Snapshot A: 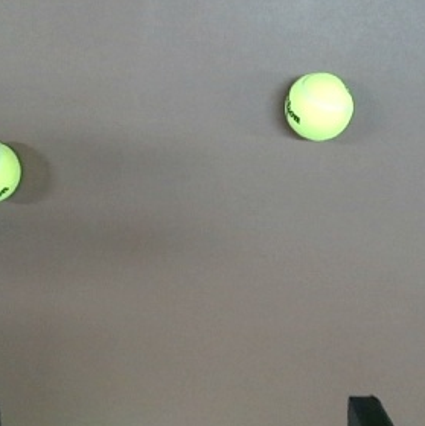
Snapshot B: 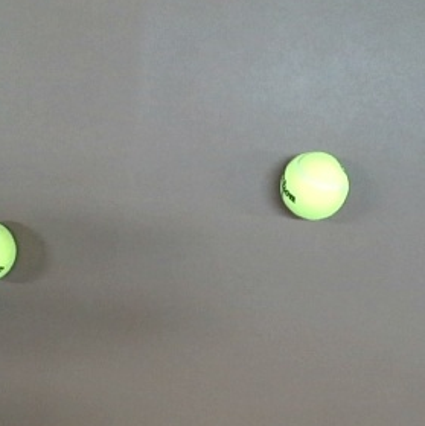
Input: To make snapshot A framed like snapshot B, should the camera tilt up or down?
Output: up
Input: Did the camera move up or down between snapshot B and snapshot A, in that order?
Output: down
